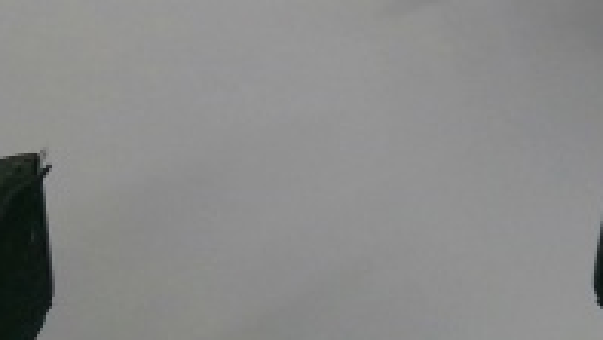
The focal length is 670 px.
[request] Tell me the distance between the surface at (381, 298) and the surface at (573, 148).
[reply] around 10.9 cm
[request] Based on this photo, what's the distance between the surface at (295, 133) and the surface at (228, 19)?
[reply] around 7.7 cm
[request] Distance, the surface at (102, 283) to the surface at (365, 99)?
[reply] around 12.9 cm
[request] Okay, the surface at (102, 283) versus the surface at (573, 148): which one's closer to the camera?
[reply] the surface at (102, 283)
[request] hey which is further back, the surface at (393, 326) or the surface at (228, 19)
[reply] the surface at (228, 19)
[request] distance from camera to the surface at (381, 298)?
[reply] around 21.4 cm
[request] What's the depth of the surface at (365, 99) in this frame?
[reply] around 27.6 cm
[request] Estimate depth: the surface at (295, 133).
[reply] around 25.9 cm
